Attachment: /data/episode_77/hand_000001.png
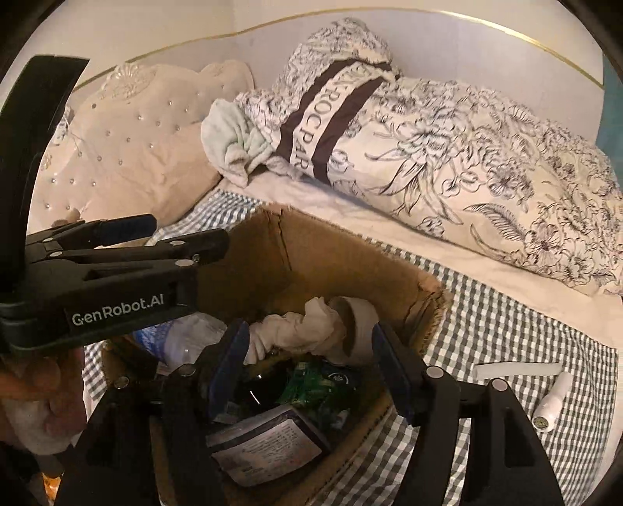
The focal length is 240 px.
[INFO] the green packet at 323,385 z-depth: 22.6 cm
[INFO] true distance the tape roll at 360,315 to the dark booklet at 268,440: 16.2 cm
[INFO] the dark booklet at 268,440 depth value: 17.7 cm
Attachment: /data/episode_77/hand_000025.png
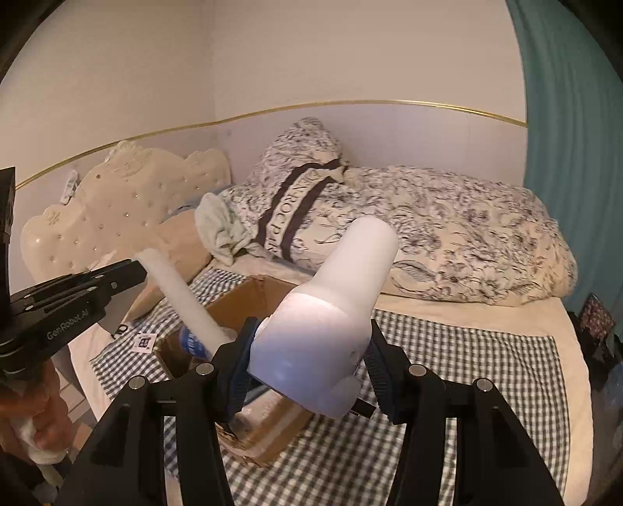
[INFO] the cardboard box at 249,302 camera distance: 48.8 cm
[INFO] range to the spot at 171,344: 34.1 cm
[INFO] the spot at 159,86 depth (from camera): 106.1 cm
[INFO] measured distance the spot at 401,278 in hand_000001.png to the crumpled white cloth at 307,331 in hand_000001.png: 12.3 cm
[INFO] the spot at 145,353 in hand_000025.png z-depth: 45.2 cm
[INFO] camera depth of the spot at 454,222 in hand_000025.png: 63.9 cm
